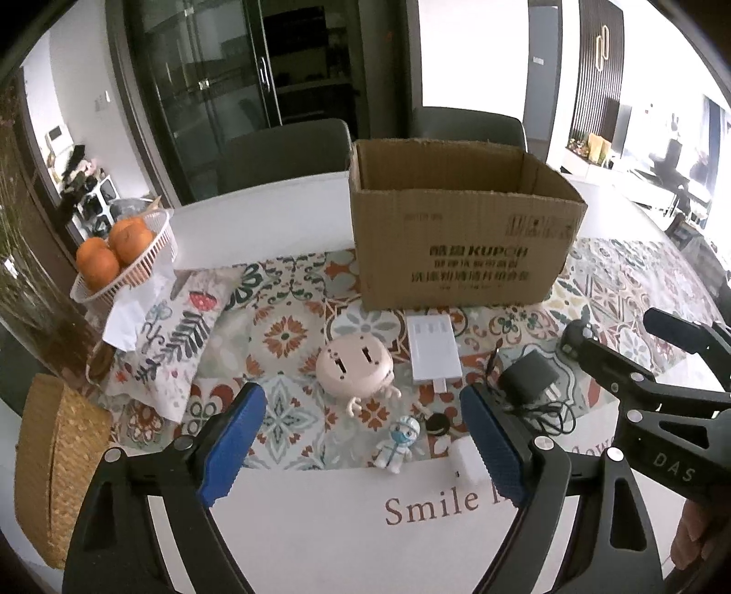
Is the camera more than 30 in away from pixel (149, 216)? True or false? false
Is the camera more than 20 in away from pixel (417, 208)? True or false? false
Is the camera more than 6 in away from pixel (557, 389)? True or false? true
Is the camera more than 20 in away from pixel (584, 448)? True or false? false
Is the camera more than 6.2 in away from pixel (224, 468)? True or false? false
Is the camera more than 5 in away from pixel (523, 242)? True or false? true
